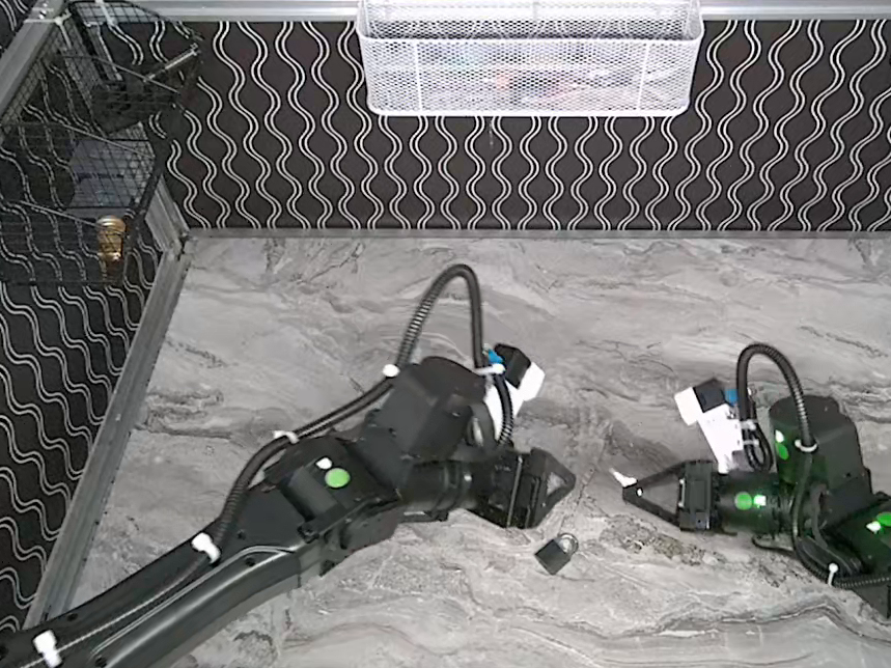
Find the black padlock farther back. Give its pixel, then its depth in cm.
(554, 555), 89.5 cm
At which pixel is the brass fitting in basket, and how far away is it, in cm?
(110, 227), 82.6 cm
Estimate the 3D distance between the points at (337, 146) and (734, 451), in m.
0.723
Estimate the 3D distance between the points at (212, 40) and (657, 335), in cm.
72.0
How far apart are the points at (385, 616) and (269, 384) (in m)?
0.366
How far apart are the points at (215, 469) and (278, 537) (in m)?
0.522
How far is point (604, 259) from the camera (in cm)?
119.0
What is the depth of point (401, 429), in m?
0.561
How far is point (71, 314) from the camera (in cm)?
98.3
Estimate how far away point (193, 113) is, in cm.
109.6
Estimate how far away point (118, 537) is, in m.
0.915
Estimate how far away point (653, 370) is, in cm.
106.0
